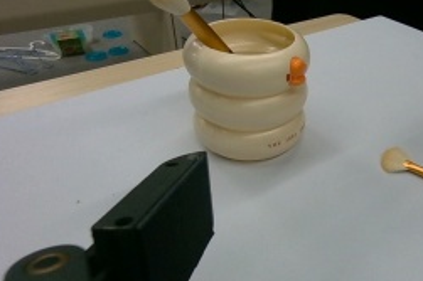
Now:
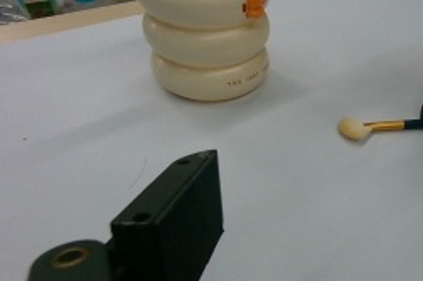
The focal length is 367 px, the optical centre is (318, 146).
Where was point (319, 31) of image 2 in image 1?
[348, 83]
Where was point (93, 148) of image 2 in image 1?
hidden
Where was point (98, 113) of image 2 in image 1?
[144, 174]
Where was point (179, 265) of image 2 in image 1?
on the gripper
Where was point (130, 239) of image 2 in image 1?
on the gripper
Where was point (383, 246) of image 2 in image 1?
out of view
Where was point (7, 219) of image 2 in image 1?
out of view
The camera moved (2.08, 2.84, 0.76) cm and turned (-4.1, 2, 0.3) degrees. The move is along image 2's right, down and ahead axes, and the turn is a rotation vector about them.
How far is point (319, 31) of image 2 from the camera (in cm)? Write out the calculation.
Match in image 1: (348, 83)
Lens distortion: small
With the camera's turn undone = (348, 83) rotated by (4.1, -2, -0.3) degrees = (335, 56)
Parallax in y = 56 − 31 = 25 px
Pixels from centre = 56 − 146 = -90 px
Depth = (focal length × move down − pixels from centre × move ahead) ÷ parallax = (367 × 2.84 − (-90) × 0.76) ÷ 25 = (1042.28 − (-68.4)) ÷ 25 = 1110.68 ÷ 25 = 44.4 cm
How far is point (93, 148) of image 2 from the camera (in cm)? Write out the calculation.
Match in image 1: hidden, so can't triangulate
Depth by eye ≈ 25.9 cm
